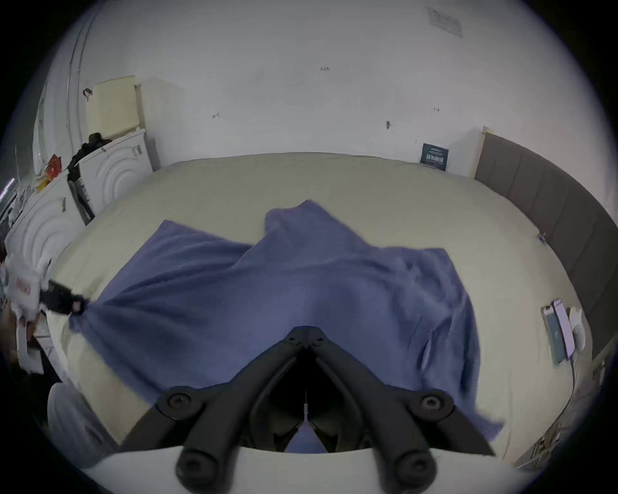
Which lies at a shorter distance from the camera: pixel x=305, y=198 or pixel x=389, y=236?
pixel x=389, y=236
Compute the depth of pixel x=323, y=241 in camera coordinates. I need it in meters. Leave out the unit.
0.305
In three-dimensional space, how far apart are pixel x=331, y=193 and pixel x=153, y=263, in meters? Leave out the unit.
0.434
how much deeper in the frame is pixel x=331, y=193 than pixel x=153, y=263
I need it in meters. Leave out the unit.
0.189
